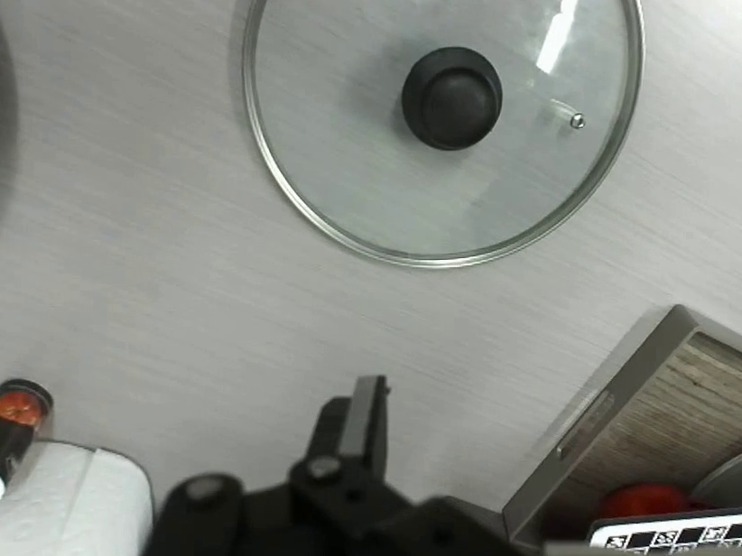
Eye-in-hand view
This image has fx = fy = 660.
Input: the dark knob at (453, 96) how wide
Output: 5.8 cm
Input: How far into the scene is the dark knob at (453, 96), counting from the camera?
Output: 37.7 cm
